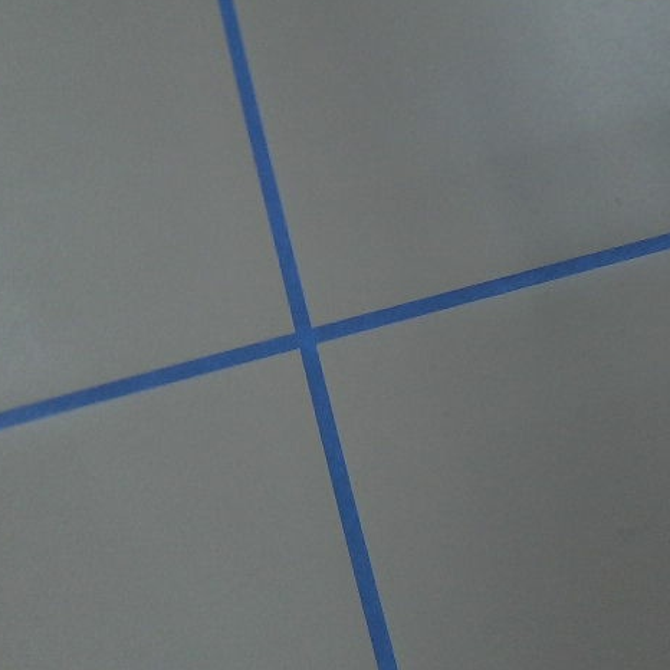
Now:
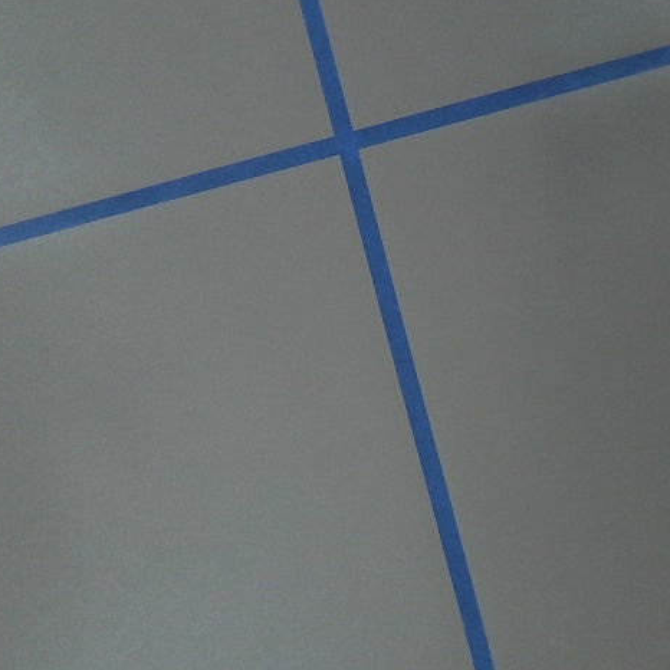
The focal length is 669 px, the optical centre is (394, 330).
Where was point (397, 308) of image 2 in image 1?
[350, 488]
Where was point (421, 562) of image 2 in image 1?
out of view
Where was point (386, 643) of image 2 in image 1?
out of view
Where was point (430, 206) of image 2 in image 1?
[380, 393]
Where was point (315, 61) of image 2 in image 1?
[280, 270]
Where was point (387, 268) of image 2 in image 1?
[341, 450]
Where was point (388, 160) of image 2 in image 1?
[343, 353]
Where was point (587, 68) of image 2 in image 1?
[513, 275]
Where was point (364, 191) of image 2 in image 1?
[321, 381]
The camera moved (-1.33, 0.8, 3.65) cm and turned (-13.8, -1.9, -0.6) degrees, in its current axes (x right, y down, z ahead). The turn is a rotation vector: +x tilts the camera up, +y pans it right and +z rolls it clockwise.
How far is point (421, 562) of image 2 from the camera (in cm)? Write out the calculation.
Match in image 1: out of view, so can't triangulate
Depth ~ 34.5 cm
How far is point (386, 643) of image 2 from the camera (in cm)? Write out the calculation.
Match in image 1: out of view, so can't triangulate
Depth ~ 34.6 cm
